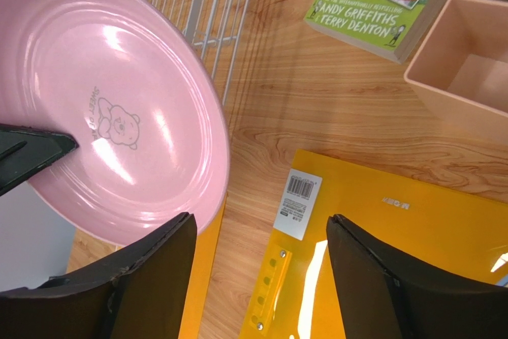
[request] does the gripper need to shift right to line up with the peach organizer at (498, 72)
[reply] Yep.
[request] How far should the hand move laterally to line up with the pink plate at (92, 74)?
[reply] Left by 0.119 m.
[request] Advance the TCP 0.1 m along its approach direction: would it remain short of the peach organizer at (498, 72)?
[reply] Yep.
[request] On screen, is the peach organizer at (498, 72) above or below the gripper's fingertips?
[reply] Above.
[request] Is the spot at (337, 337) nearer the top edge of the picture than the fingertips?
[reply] Nope.
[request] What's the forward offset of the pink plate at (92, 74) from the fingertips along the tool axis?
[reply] 0.123 m.
